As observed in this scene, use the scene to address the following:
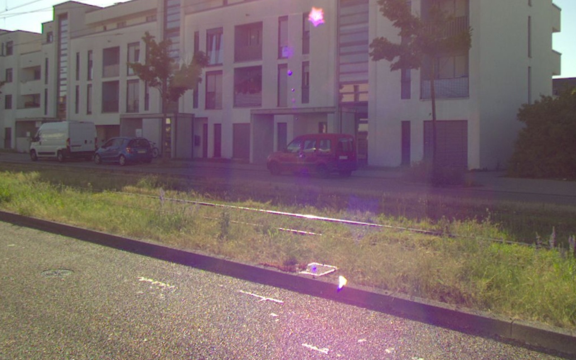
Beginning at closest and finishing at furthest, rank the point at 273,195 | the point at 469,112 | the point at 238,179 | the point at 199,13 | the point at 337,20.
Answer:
the point at 273,195, the point at 238,179, the point at 469,112, the point at 337,20, the point at 199,13

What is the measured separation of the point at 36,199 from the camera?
10.4m

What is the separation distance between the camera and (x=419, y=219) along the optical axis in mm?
10381

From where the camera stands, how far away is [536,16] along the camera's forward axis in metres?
31.6

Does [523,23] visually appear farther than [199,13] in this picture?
No

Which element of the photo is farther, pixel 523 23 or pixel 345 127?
pixel 523 23

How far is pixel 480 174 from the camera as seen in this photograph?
2403 centimetres

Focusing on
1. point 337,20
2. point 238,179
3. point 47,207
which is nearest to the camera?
point 47,207

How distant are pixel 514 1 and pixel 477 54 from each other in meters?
5.97

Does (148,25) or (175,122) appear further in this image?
(148,25)

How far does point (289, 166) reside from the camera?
22.6 m

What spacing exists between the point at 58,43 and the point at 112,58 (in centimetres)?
813

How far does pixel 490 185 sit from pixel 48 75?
44343 mm

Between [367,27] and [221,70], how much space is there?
1143 centimetres

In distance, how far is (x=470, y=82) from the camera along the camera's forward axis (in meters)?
25.4

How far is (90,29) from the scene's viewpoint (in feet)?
163

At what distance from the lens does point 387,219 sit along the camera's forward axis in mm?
10371

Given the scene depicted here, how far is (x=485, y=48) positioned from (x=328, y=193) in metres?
14.5

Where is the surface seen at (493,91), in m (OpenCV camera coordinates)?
(9.97, -4.19, 26.55)

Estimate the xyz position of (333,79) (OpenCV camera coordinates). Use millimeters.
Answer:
(2537, -5364, 30293)

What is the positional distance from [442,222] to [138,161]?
23484 millimetres

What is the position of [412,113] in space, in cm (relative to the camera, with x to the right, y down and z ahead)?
(619, -320, 2737)

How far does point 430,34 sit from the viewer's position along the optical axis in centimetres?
1851
